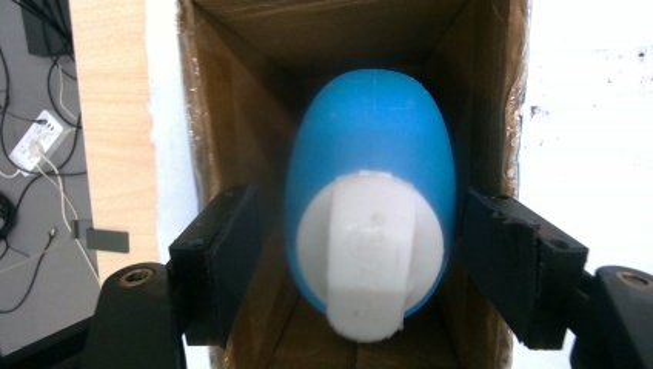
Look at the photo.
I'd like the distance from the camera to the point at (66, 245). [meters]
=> It's roughly 1.082 metres from the lens.
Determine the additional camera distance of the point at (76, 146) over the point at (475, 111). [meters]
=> About 0.913 metres further away.
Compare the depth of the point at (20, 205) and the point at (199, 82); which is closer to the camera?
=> Going with the point at (199, 82).
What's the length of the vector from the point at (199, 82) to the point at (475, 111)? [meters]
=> Estimated: 0.094 metres.
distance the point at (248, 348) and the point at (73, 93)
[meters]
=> About 1.212 metres.
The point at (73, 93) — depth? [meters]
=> I'd estimate 1.009 metres.
